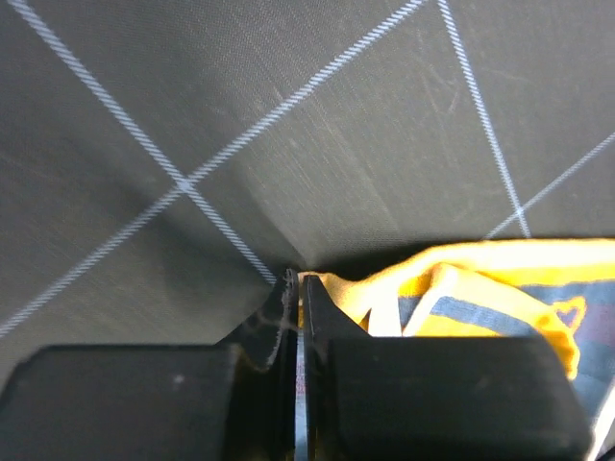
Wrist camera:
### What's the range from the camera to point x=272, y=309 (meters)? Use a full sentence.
The z-distance from the camera to point x=272, y=309 is 0.101 meters.

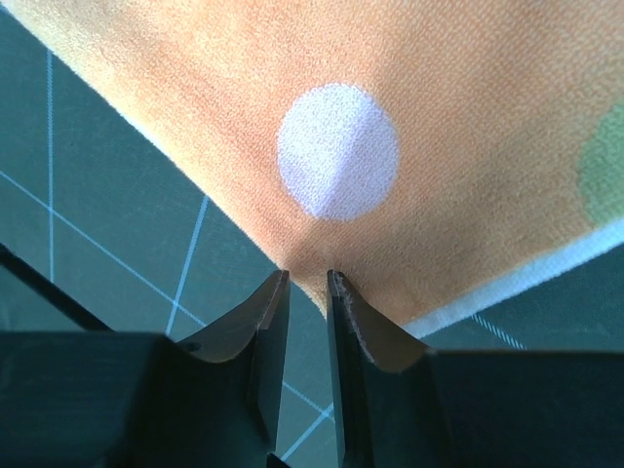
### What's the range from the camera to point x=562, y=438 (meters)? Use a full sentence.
The z-distance from the camera to point x=562, y=438 is 0.029 meters.

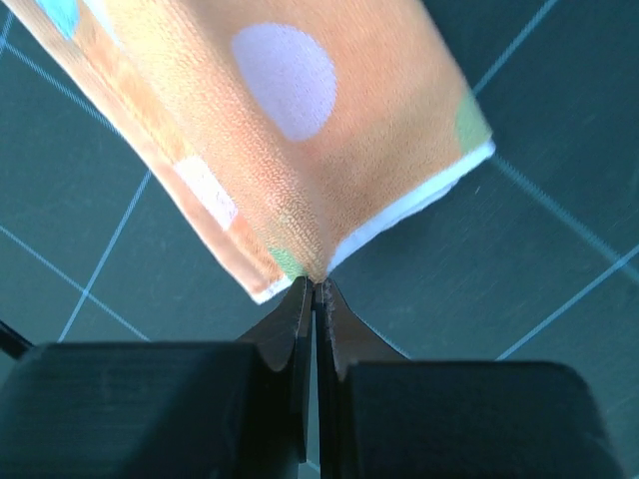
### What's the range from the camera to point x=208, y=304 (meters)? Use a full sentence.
The z-distance from the camera to point x=208, y=304 is 0.239 meters.

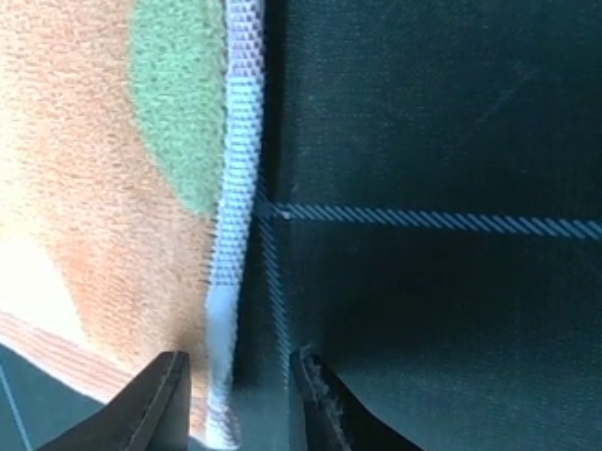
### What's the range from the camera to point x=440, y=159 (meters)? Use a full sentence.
The z-distance from the camera to point x=440, y=159 is 0.121 meters.

